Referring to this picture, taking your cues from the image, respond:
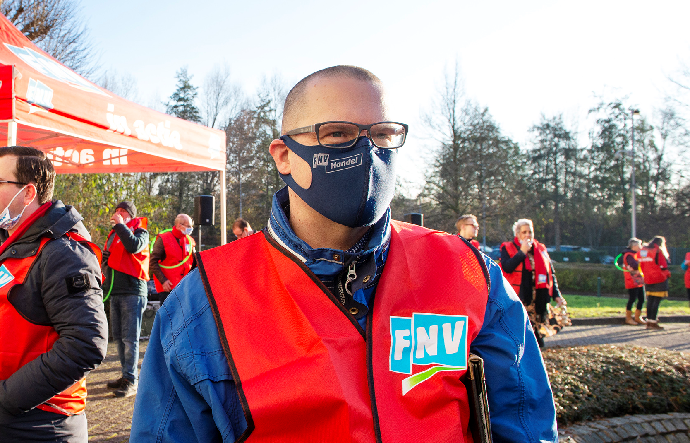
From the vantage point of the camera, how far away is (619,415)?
514 centimetres

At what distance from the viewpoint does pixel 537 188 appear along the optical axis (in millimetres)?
41852

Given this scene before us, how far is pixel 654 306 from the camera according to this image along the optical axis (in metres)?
12.4

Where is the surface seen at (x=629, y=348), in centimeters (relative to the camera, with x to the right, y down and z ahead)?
(348, 155, 665)

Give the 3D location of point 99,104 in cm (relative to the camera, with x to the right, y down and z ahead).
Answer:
(-257, -122, 545)

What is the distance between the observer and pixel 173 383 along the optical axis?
1.38m

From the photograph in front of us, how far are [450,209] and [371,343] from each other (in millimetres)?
25337

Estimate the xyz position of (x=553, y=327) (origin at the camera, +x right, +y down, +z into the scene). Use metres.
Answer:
(2.97, 1.51, 7.72)

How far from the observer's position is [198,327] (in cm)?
140

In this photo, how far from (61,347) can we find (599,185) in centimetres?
4252

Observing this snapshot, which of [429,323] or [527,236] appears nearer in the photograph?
[429,323]

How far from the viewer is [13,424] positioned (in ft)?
7.25

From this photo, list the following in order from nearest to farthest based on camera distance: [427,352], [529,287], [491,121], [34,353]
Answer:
[427,352]
[34,353]
[529,287]
[491,121]

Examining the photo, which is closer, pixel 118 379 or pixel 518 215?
pixel 118 379

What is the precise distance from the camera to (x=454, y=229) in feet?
82.5

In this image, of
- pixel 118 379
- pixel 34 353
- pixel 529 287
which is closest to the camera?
pixel 34 353

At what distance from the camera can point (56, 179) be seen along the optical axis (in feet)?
48.5

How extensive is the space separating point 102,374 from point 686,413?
6675 mm

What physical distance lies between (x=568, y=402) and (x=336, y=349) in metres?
4.11

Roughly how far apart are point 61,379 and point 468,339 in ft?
5.65

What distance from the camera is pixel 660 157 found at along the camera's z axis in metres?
34.3

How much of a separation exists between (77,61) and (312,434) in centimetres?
1587

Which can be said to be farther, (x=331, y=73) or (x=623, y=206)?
(x=623, y=206)
